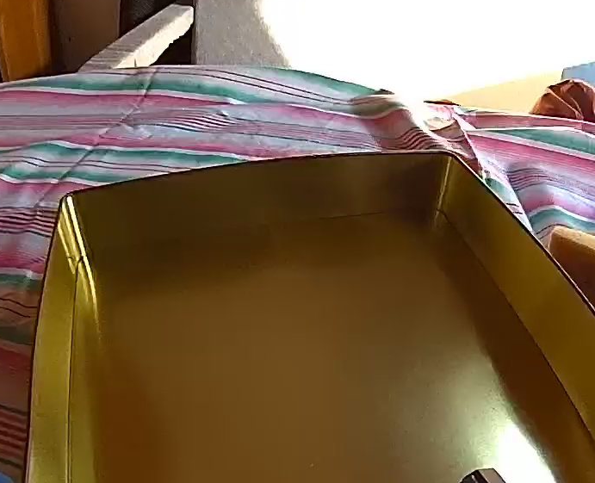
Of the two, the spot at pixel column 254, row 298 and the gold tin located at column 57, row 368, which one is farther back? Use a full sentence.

Of the spot at pixel column 254, row 298 and the gold tin located at column 57, row 368, the more distant from the viewpoint is the spot at pixel column 254, row 298.

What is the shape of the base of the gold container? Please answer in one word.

Rectangular

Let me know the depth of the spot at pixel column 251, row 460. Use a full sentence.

The depth of the spot at pixel column 251, row 460 is 0.235 m.

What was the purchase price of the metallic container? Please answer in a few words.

The photo cannot show this.

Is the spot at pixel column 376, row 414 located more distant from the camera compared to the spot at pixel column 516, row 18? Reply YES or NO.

NO

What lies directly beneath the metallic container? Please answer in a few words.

A striped cloth

